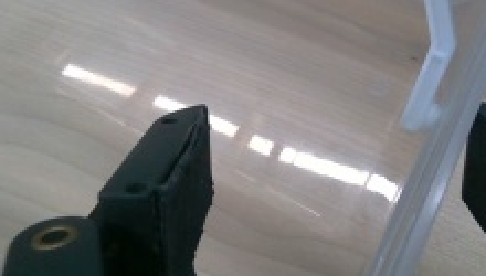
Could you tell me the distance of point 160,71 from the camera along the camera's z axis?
0.225 meters

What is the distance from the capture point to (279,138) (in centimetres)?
20.2

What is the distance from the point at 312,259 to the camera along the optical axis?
6.98 inches

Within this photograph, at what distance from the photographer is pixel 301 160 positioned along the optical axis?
0.196 meters

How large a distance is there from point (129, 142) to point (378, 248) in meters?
0.110

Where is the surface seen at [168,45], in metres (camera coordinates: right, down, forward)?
(-0.035, -0.045, 0.232)

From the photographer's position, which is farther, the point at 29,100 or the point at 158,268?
the point at 29,100

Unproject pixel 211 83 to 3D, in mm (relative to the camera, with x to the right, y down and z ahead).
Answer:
(-14, -25, 219)

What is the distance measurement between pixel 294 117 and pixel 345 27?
0.183ft

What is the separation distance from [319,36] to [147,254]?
0.567ft

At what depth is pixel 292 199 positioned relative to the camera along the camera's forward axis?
189 mm

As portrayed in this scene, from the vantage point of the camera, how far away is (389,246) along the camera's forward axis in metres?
0.171

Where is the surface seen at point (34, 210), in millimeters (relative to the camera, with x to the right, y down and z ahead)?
(-81, 28, 201)

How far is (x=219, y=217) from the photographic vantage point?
190mm

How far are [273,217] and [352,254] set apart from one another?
3.3cm

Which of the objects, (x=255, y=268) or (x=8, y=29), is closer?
(x=255, y=268)

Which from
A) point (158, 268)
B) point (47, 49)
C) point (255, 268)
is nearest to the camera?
point (158, 268)

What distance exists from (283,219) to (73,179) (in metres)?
0.087

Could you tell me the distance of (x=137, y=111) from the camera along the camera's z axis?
217 millimetres

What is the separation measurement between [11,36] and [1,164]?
0.070m

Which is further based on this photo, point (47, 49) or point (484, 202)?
point (47, 49)

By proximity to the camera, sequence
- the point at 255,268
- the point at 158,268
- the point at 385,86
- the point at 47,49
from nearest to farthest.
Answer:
1. the point at 158,268
2. the point at 255,268
3. the point at 385,86
4. the point at 47,49

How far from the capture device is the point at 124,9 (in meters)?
0.246
